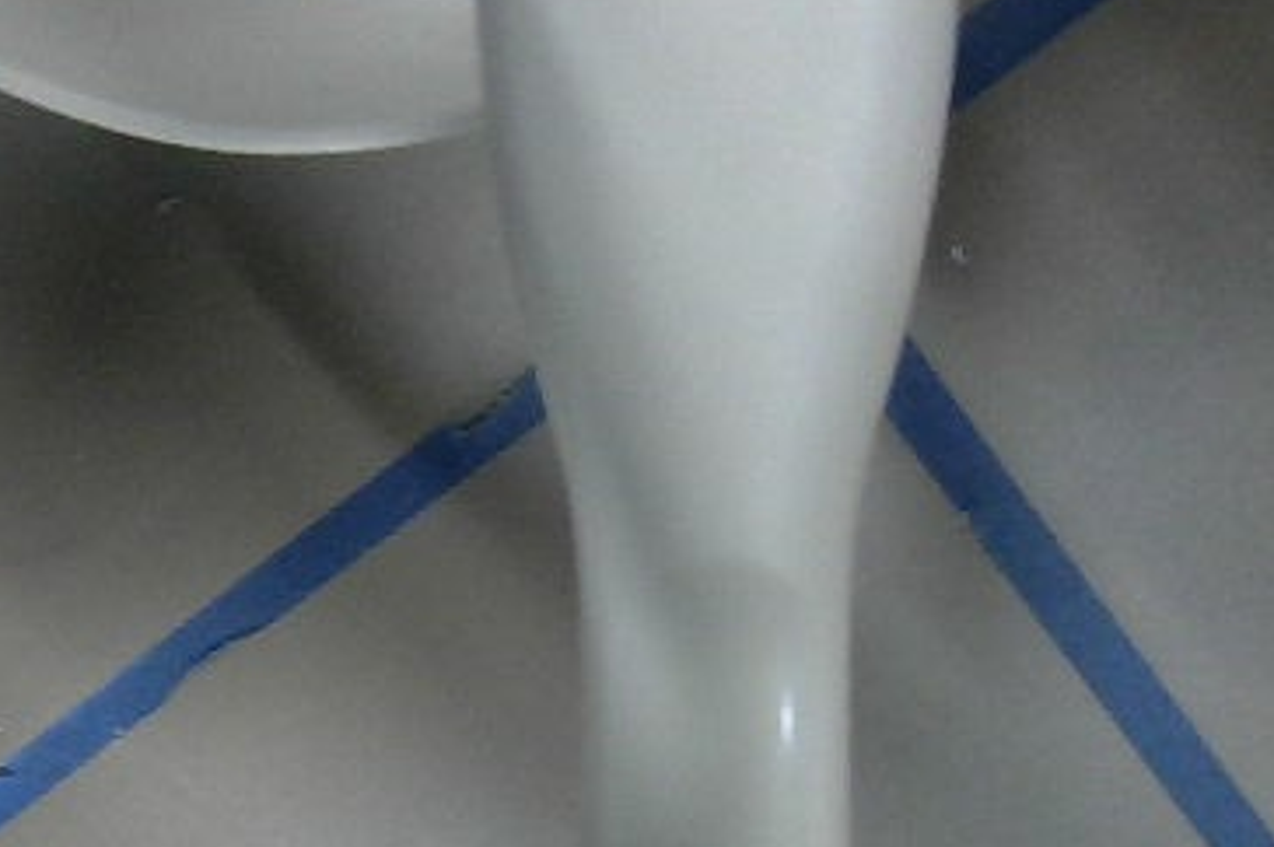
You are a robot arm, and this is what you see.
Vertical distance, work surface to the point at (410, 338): 0.000 m
